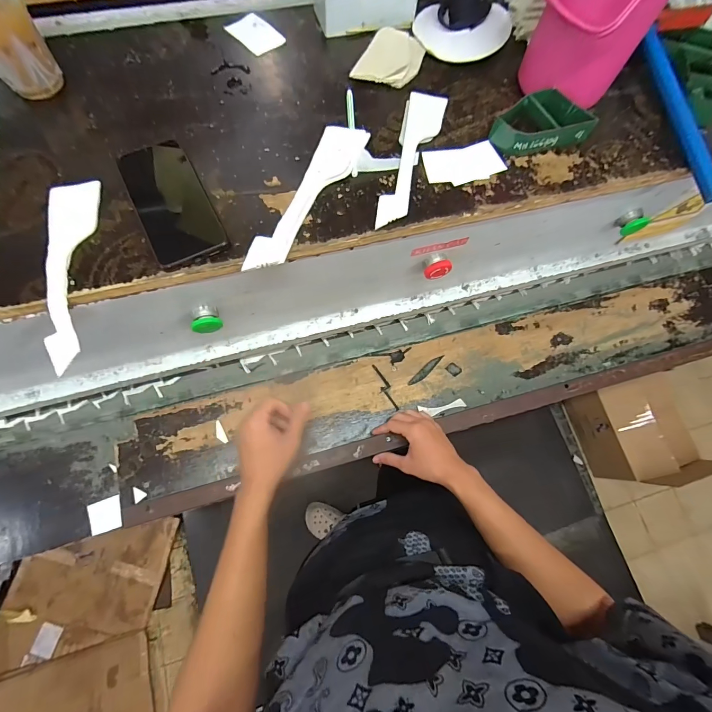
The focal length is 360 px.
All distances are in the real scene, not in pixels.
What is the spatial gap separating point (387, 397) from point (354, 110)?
1.424 ft

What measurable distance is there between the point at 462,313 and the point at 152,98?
57.5cm

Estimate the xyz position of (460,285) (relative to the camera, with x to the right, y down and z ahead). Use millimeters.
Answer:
(187, -126, 635)

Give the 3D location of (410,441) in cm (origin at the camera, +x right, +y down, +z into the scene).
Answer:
(8.3, 12.9, 53.8)

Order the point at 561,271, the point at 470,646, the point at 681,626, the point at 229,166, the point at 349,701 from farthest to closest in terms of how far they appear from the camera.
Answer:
the point at 681,626
the point at 561,271
the point at 229,166
the point at 470,646
the point at 349,701

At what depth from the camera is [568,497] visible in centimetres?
159.1

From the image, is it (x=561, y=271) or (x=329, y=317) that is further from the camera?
(x=561, y=271)

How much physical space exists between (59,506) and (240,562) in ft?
1.282

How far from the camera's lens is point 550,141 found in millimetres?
444

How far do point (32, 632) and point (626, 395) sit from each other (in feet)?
8.363

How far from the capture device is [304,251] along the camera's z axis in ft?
1.305

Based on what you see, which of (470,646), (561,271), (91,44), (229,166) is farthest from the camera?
(561,271)

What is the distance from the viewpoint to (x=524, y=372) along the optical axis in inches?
26.34

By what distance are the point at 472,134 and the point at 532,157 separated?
0.270ft

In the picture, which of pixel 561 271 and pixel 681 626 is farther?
pixel 681 626

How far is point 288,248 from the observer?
1.266 ft

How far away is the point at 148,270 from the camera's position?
1.225 feet

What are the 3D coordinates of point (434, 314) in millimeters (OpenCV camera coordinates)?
(151, -79, 686)

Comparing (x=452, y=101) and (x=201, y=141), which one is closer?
(x=201, y=141)

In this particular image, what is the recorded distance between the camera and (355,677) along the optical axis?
9.85 inches

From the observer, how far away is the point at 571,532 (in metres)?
1.475

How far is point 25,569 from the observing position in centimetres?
143.7

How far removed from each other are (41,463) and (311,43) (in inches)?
30.59
